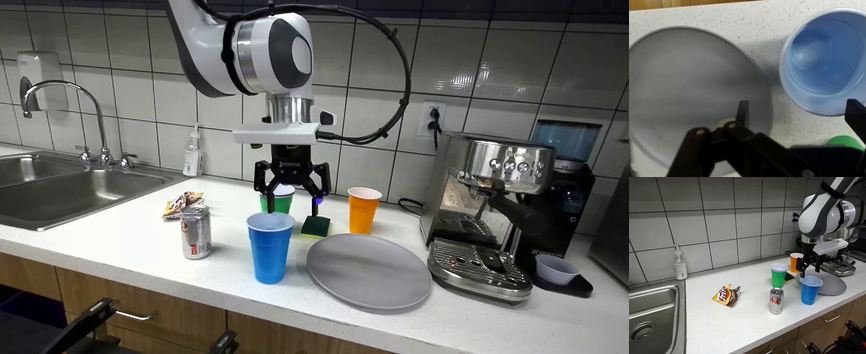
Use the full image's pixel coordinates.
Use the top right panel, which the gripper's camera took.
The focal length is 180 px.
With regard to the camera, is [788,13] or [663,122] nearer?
[788,13]

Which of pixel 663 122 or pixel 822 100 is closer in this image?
pixel 822 100

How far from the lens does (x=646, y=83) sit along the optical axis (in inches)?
12.27

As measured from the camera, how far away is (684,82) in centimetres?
30.4

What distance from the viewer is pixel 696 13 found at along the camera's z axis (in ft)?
0.890

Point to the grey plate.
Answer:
(677, 86)

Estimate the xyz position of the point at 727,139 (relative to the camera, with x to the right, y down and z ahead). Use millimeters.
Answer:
(-12, 31, 112)

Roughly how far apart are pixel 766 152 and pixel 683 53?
0.244 metres

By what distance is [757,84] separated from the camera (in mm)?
282

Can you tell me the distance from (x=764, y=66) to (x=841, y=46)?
111 millimetres

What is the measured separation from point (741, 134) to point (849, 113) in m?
0.098

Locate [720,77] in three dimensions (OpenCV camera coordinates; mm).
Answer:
(-42, -17, 291)

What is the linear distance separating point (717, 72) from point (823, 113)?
180mm

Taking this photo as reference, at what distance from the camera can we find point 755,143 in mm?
91

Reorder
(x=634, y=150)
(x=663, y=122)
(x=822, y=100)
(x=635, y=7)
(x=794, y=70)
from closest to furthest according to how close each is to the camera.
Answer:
(x=822, y=100)
(x=794, y=70)
(x=663, y=122)
(x=634, y=150)
(x=635, y=7)

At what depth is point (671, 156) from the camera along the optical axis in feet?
1.158

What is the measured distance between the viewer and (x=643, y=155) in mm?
373

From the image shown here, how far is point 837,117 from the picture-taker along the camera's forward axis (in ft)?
0.927
